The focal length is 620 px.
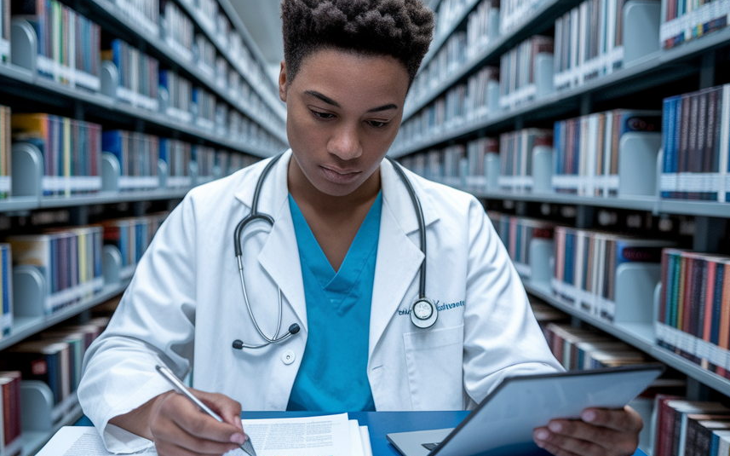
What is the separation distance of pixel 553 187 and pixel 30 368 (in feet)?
7.28

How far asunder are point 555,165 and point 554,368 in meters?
1.76

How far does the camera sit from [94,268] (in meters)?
2.62

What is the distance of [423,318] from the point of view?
1142mm

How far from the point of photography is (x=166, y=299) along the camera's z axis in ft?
3.68

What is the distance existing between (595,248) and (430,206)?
1.14 metres

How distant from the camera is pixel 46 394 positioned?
6.89 ft

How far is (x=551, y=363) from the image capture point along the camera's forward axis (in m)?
1.06

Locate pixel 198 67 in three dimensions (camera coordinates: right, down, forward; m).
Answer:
(-1.16, -1.11, 4.31)

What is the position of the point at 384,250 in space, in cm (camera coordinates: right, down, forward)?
(4, 5, 124)

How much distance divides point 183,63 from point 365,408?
3.26 meters

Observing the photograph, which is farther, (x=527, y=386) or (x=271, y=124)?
(x=271, y=124)

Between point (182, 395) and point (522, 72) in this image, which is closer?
point (182, 395)

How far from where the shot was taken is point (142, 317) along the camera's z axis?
1.08 m

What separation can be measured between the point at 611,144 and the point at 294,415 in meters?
1.66

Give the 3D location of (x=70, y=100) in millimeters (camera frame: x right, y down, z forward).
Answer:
(-1254, -541, 2597)

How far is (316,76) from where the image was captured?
3.47 ft

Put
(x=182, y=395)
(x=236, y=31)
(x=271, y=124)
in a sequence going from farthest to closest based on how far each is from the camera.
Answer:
(x=271, y=124), (x=236, y=31), (x=182, y=395)

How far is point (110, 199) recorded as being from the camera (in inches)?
108

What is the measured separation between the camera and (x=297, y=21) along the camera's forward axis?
1.13 m

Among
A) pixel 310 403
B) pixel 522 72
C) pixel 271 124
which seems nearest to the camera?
pixel 310 403

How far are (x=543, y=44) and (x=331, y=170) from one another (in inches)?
83.5

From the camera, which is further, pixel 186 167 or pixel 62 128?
pixel 186 167
